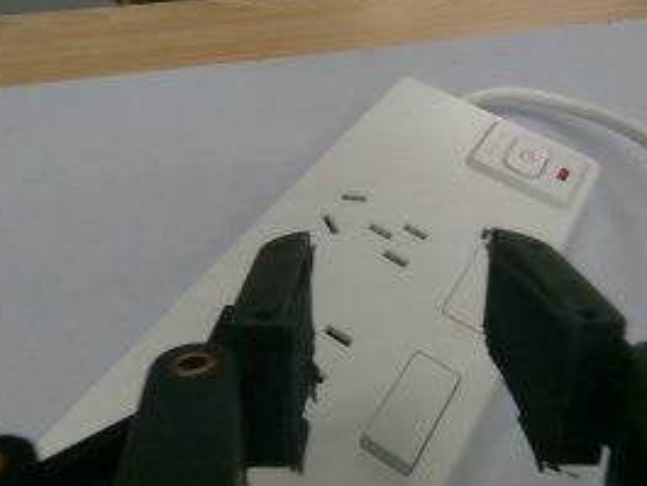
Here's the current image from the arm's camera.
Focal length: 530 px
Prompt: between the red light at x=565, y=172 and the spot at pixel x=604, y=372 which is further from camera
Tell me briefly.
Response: The red light at x=565, y=172 is deeper.

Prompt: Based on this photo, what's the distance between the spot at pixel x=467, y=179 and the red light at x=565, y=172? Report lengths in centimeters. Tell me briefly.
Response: About 3.6 cm apart.

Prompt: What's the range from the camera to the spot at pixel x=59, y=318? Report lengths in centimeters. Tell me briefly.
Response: Depth: 17.0 cm.

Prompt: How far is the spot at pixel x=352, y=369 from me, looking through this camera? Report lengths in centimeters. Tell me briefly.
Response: Close to 13.8 cm.

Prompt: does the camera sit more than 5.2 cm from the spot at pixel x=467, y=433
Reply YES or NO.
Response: YES.

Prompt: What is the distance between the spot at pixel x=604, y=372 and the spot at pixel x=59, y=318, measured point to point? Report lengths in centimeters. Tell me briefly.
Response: roughly 15.7 cm

